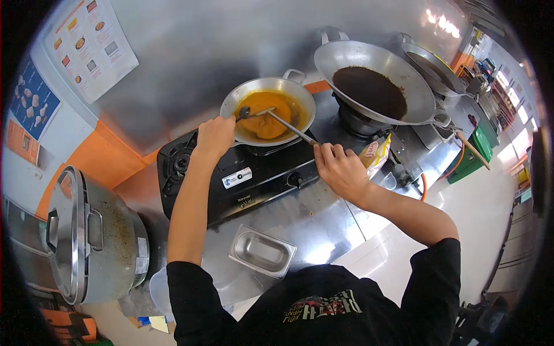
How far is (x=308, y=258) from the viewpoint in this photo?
0.533m

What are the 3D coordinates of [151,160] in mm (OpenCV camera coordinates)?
(-620, -62, 736)

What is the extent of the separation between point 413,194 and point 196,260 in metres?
0.805

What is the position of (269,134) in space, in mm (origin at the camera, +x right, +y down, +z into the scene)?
(-17, -121, 557)

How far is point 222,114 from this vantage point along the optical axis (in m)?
0.524

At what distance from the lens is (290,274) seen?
20.38 inches

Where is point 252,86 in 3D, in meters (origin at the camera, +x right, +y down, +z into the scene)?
(-0.079, -0.305, 0.577)

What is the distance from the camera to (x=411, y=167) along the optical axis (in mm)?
542

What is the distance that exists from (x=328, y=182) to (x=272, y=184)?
263mm

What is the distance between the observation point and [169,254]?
0.826ft

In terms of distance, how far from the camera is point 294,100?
563mm

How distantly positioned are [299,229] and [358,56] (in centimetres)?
78.9

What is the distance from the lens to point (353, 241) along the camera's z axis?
1.754ft

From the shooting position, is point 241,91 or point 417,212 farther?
point 241,91

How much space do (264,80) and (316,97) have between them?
0.464 m

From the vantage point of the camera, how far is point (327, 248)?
0.533 m

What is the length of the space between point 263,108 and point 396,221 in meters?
0.532

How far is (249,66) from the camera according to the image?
0.878 metres

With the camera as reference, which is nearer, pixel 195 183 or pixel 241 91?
pixel 195 183

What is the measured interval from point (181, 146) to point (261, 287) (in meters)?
0.560
